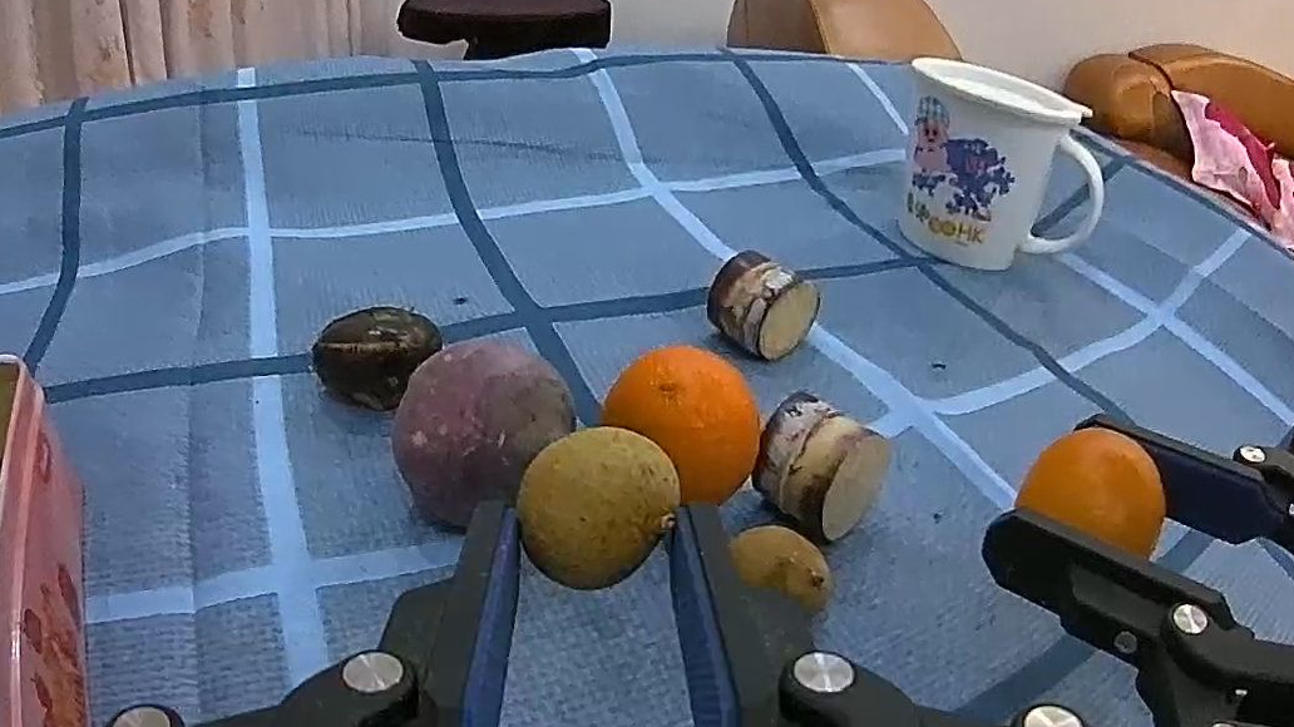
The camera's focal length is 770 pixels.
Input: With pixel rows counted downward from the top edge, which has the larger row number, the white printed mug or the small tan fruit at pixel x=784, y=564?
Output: the small tan fruit
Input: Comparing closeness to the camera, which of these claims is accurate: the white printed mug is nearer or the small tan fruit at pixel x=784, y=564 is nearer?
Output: the small tan fruit is nearer
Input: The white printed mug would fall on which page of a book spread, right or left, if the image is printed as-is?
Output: right
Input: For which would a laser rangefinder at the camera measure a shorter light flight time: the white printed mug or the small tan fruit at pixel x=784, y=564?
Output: the small tan fruit
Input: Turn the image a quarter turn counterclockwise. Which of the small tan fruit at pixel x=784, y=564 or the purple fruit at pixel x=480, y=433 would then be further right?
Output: the small tan fruit
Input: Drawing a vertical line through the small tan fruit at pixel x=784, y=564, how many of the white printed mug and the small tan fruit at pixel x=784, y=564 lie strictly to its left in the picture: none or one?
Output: none
